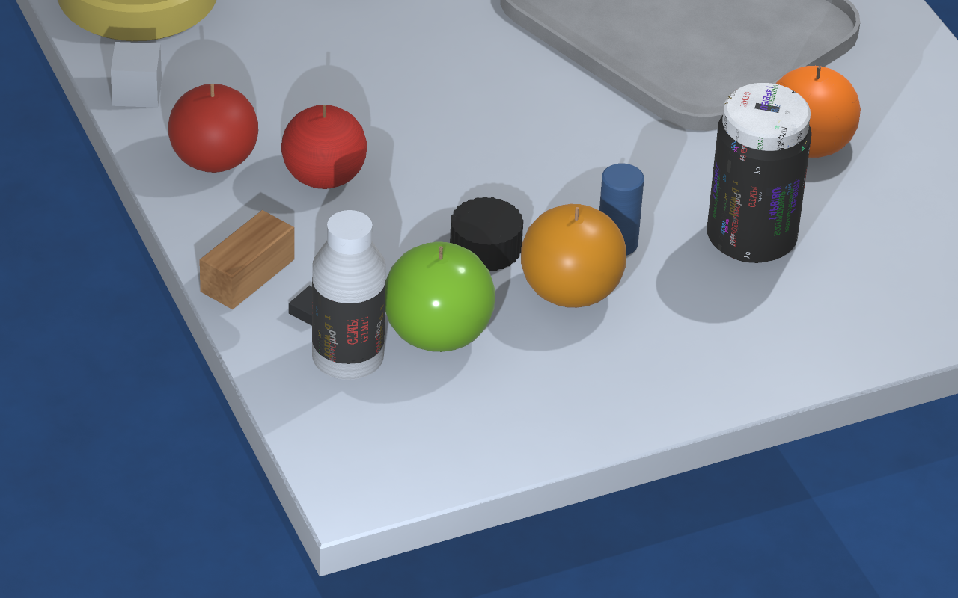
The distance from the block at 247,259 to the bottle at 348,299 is 0.4 feet.
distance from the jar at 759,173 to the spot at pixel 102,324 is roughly 4.1 feet
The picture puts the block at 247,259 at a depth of 7.7 feet.
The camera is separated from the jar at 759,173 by 7.7 feet.
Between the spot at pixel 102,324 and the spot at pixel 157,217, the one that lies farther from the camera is the spot at pixel 102,324.
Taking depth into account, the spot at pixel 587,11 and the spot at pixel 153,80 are 1.2 feet apart.
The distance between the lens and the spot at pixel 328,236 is 7.3 feet.
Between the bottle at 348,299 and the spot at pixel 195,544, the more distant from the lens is the spot at pixel 195,544.
